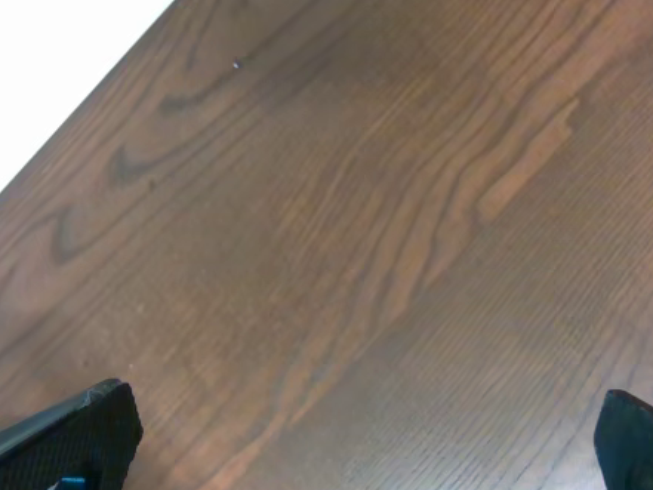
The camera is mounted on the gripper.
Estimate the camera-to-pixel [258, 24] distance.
It's roughly 17.4 in from the lens.
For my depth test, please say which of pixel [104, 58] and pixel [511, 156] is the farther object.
Pixel [104, 58], by depth.
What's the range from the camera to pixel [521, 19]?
Its depth is about 15.1 in.
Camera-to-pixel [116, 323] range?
About 17.4 in from the camera.
